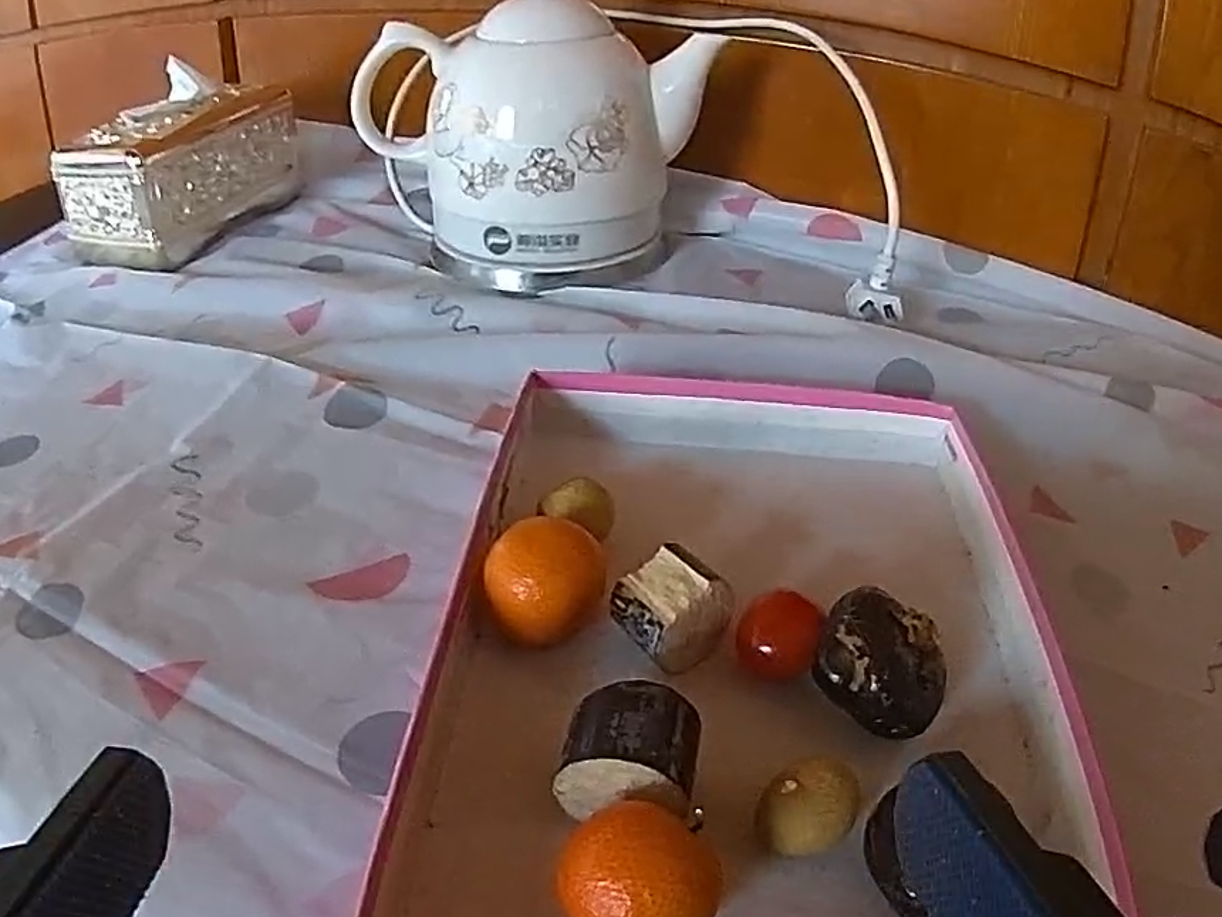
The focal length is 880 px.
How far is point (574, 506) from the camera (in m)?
0.30
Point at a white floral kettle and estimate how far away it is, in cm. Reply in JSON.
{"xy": [539, 134], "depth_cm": 45.5}
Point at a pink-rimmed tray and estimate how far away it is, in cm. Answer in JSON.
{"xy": [496, 489], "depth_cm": 30.9}
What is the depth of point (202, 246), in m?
0.59
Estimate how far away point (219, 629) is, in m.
0.29
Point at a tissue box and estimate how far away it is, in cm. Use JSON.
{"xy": [176, 177], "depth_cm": 54.6}
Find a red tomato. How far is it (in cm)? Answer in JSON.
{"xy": [780, 634], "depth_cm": 25.4}
